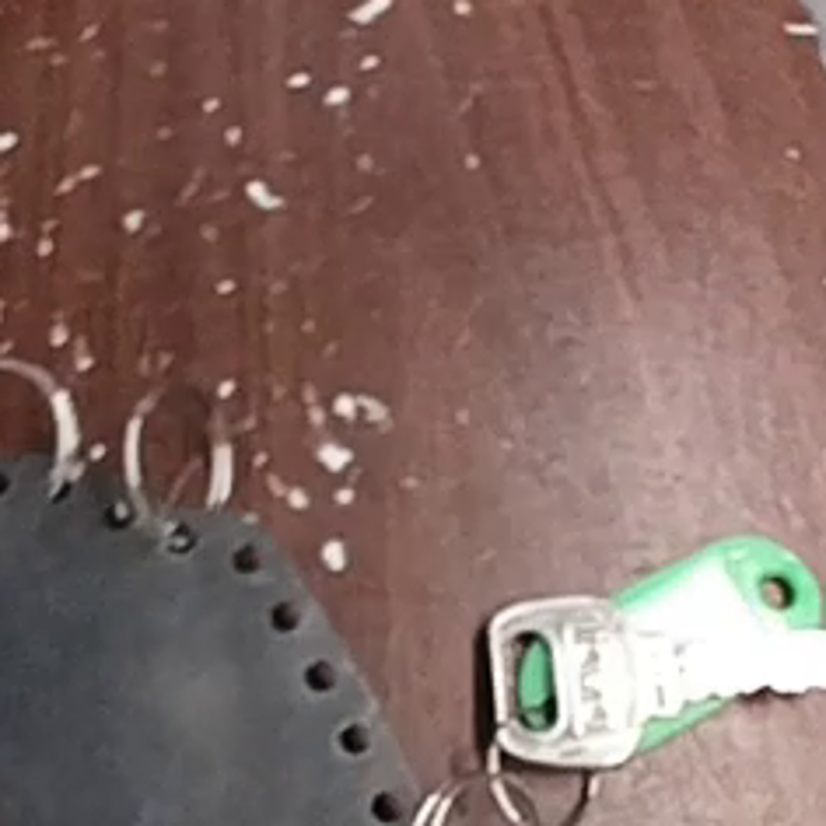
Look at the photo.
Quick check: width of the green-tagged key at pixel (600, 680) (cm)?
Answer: 2.2 cm.
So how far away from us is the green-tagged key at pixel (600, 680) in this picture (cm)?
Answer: 15.9 cm.
